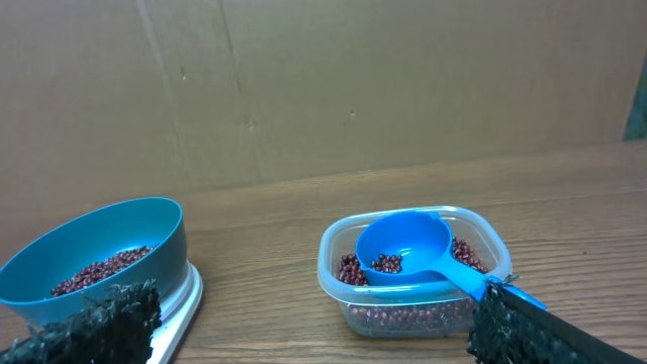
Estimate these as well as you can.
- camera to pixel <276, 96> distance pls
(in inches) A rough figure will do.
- It's about 23 in away.
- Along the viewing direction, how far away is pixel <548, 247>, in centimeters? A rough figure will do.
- Depth: 37 cm.
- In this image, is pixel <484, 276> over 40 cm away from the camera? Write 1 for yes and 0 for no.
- 0
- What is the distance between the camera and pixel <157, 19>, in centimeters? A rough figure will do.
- Looks like 54 cm.
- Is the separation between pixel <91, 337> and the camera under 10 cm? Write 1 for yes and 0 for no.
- 1
